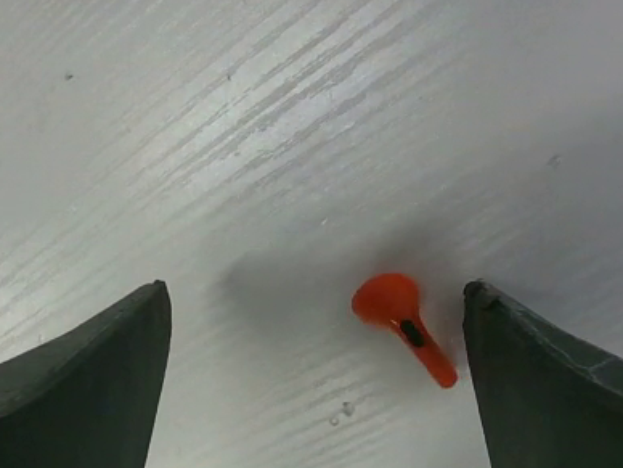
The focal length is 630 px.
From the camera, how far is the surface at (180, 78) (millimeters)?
161 mm

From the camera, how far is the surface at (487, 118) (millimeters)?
142 mm

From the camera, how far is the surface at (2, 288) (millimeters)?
189 mm

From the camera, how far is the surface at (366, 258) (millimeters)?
156 mm

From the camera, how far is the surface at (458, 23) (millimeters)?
140 mm

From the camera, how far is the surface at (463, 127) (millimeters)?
144 mm

